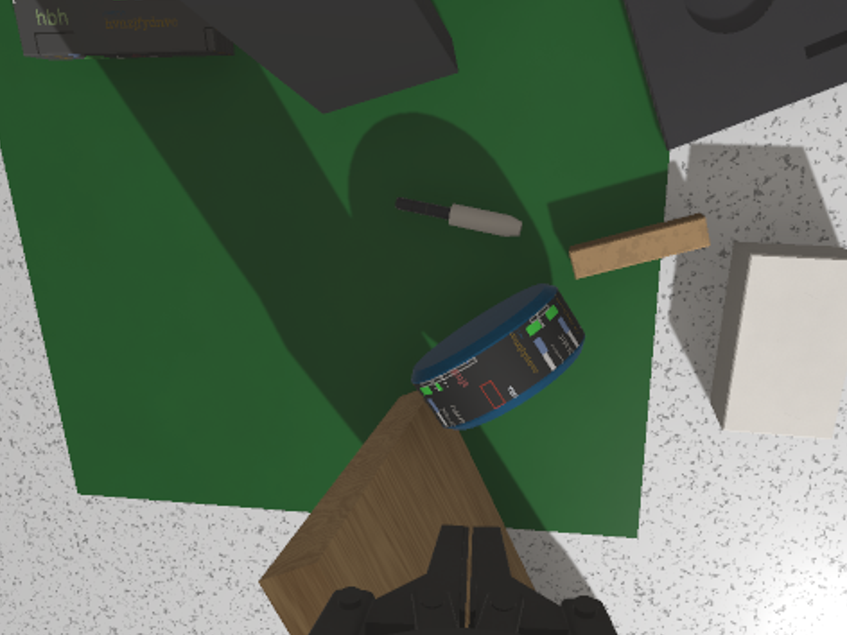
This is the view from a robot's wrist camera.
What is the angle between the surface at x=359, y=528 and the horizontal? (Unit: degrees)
About 90 deg
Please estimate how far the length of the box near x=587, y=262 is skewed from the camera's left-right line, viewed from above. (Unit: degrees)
About 17 deg
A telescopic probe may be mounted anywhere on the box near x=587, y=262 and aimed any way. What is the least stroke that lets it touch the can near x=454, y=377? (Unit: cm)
About 1.2 centimetres
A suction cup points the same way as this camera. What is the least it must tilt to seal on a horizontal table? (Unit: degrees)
About 19 deg
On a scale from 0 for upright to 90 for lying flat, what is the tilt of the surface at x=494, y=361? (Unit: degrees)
About 78 deg
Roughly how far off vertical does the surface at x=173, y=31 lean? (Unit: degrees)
About 90 deg
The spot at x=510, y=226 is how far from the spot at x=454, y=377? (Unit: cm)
About 9.5 centimetres
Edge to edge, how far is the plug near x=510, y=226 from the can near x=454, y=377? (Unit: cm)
About 2.8 centimetres
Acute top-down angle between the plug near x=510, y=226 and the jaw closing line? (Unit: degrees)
About 8 deg
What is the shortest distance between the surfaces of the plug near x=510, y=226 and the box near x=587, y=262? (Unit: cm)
About 2.7 centimetres
